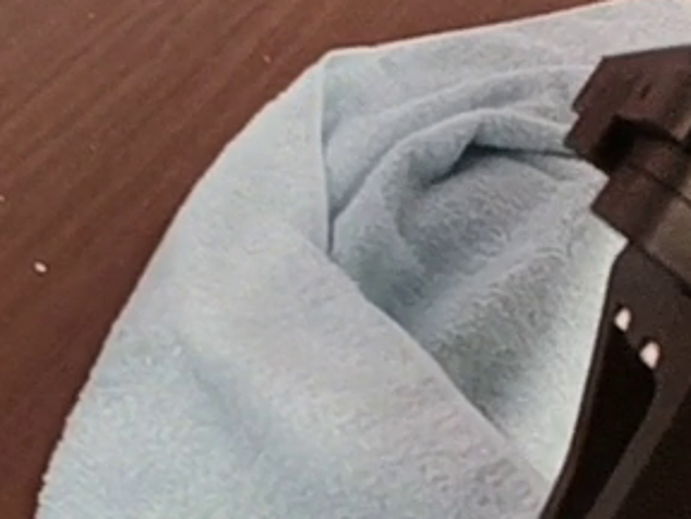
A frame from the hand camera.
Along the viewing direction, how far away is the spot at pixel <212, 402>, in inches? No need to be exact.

9 inches from the camera.

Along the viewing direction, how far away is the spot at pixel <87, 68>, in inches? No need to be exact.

16 inches from the camera.

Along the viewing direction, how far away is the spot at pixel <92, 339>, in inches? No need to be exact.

12 inches from the camera.

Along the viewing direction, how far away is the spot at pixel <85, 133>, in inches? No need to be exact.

15 inches from the camera.

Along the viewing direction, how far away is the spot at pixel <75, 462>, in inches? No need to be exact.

9 inches from the camera.

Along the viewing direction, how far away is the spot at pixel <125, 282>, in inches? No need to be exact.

12 inches from the camera.

